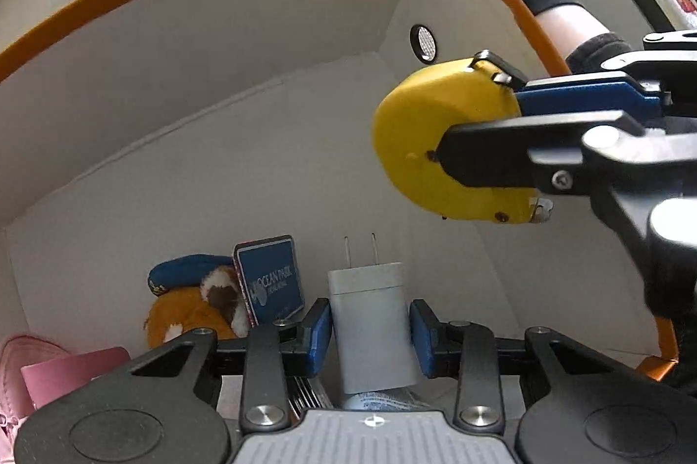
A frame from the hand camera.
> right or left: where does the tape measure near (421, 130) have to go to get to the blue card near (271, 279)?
Left.
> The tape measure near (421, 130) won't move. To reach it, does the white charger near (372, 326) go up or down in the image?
Up.
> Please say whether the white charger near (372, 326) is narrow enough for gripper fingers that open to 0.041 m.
Yes.
